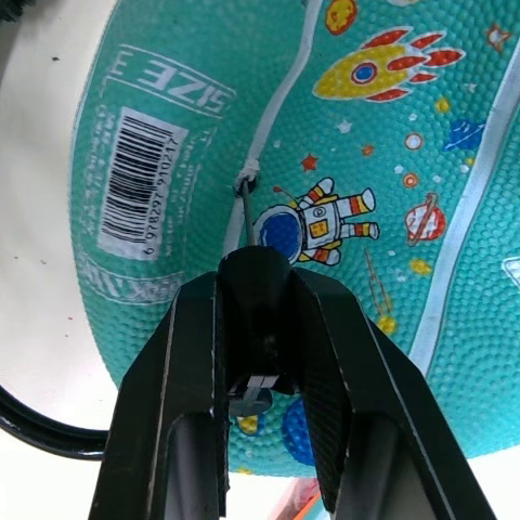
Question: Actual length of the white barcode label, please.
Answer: Measured along its longest side, the white barcode label is about 32 millimeters.

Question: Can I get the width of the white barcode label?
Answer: The physical width of the white barcode label comes out to 14 millimeters.

